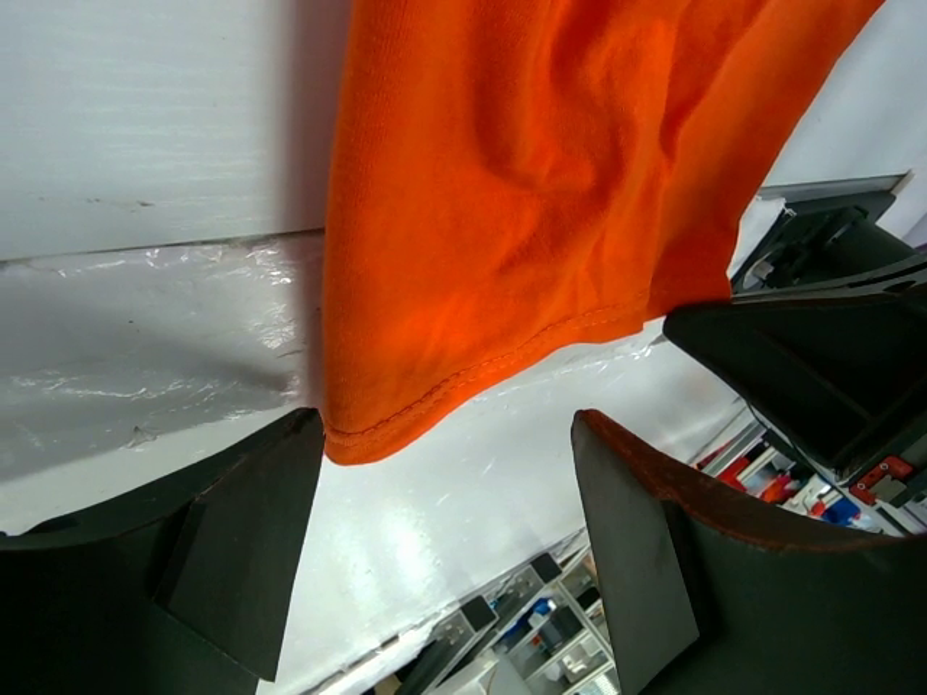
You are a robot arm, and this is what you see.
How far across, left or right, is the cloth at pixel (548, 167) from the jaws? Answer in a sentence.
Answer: It comes to 1.0 inches to the right.
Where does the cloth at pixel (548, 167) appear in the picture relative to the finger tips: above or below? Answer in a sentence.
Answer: The cloth at pixel (548, 167) appears above the finger tips in the picture.
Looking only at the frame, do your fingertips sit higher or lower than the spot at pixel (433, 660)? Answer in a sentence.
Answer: In the frame, the fingertips appear higher than the spot at pixel (433, 660).
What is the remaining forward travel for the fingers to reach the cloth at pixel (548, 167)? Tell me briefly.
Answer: Around 1.4 inches to go.
